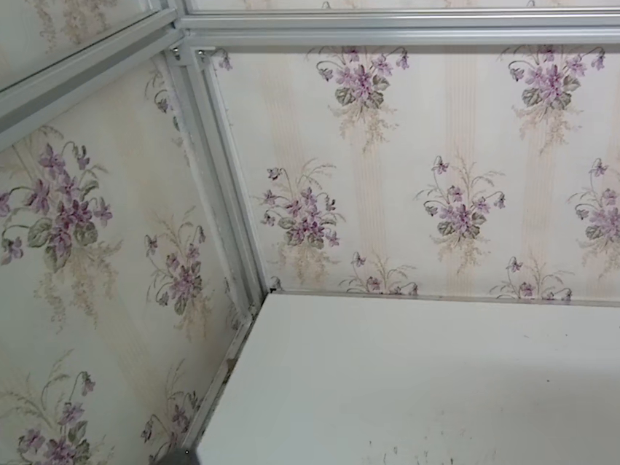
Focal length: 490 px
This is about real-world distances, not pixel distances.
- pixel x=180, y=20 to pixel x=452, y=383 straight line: 50.0 centimeters
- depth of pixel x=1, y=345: 46.2 centimeters
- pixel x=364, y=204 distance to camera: 68.9 centimeters
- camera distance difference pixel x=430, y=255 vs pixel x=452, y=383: 10.3 centimeters
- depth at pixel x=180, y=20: 57.1 centimeters
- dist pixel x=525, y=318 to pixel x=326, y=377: 27.9 centimeters
